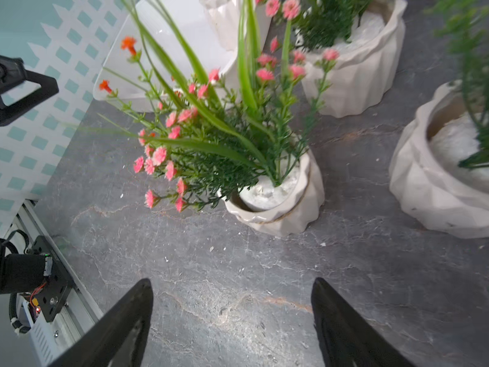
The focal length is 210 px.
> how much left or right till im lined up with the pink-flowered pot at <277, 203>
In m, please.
Right 0.036 m.
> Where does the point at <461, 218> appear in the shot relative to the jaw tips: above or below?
Above.
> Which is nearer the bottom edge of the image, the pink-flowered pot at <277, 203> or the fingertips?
The fingertips.
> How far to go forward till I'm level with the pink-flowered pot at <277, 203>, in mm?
Around 82 mm.
